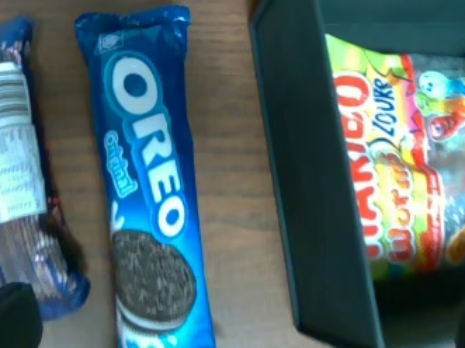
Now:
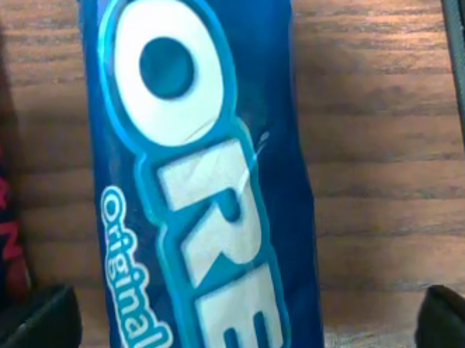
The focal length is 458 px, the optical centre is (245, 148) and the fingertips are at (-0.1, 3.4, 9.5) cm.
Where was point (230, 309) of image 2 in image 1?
[160, 174]
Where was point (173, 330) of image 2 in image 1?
[138, 183]
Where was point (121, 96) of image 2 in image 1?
[115, 95]
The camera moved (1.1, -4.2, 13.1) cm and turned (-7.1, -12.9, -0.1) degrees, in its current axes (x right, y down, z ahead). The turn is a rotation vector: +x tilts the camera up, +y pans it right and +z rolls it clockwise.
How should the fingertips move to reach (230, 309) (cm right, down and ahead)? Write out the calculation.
In image 1: (160, 174)
Lens distortion: small
With the camera's turn undone = (160, 174) rotated by (7.1, 12.9, 0.1) degrees = (264, 117)
Parallax in y = 117 - 309 = -192 px
Pixels from centre = 117 - 148 = -31 px
Depth = (focal length * move down - pixels from centre * move ahead) / parallax = (458 * (-4.2) - (-31) * 13.1) / (-192) = (-1923.6 - (-406.1)) / (-192) = -1517.5 / (-192) = 7.9 cm
Right of the camera = (x - centre x) * depth / focal length = (230 - 245) * 7.9 / 458 = -0.3 cm
Down from the camera = (y - centre y) * depth / focal length = (309 - 148) * 7.9 / 458 = 2.8 cm
From the fingertips = (right, down, depth) - fingertips = (-0.3, 2.8, 7.9) - (-0.1, 3.4, 9.5) = (-0.2, -0.6, -1.6) cm
Between the fingers? maybe
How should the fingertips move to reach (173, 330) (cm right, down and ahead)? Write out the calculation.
In image 1: (138, 183)
Lens distortion: small
With the camera's turn undone = (138, 183) rotated by (7.1, 12.9, 0.1) degrees = (243, 126)
Parallax in y = 126 - 330 = -204 px
Pixels from centre = 126 - 148 = -22 px
Depth = (focal length * move down - pixels from centre * move ahead) / parallax = (458 * (-4.2) - (-22) * 13.1) / (-204) = (-1923.6 - (-288.2)) / (-204) = -1635.4 / (-204) = 8.0 cm
Right of the camera = (x - centre x) * depth / focal length = (173 - 245) * 8.0 / 458 = -1.3 cm
Down from the camera = (y - centre y) * depth / focal length = (330 - 148) * 8.0 / 458 = 3.2 cm
From the fingertips = (right, down, depth) - fingertips = (-1.3, 3.2, 8.0) - (-0.1, 3.4, 9.5) = (-1.2, -0.2, -1.5) cm
Between the fingers? yes
